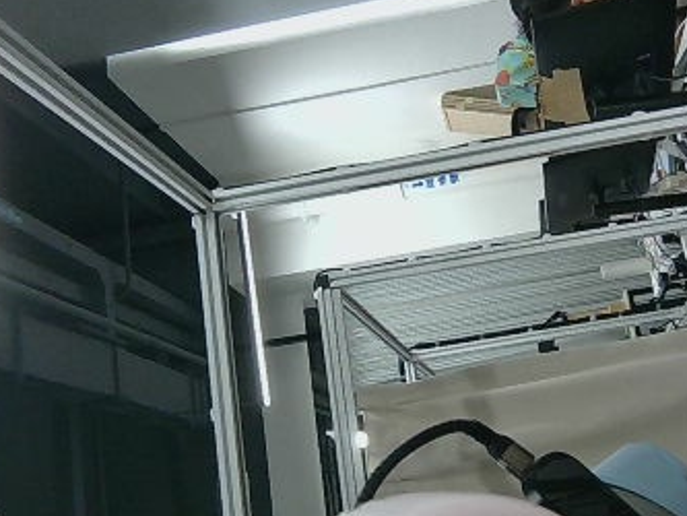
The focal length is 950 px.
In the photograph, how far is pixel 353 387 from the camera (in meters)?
2.006

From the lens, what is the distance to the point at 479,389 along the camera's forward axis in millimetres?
1910

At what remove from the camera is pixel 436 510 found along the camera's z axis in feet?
1.104

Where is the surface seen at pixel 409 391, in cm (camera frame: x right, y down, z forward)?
(13.5, 27.3, 194.5)

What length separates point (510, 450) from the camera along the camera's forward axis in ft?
1.452

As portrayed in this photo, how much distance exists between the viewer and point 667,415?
5.922ft

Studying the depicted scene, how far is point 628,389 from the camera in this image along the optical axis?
183.2 cm

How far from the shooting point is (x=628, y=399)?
182.8 centimetres

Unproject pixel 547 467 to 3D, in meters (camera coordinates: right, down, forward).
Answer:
(0.092, 0.094, 0.420)

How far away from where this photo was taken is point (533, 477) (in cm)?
42.0

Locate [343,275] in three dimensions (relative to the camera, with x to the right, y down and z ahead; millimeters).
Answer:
(1, 39, 2106)

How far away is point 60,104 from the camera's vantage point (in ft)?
3.480
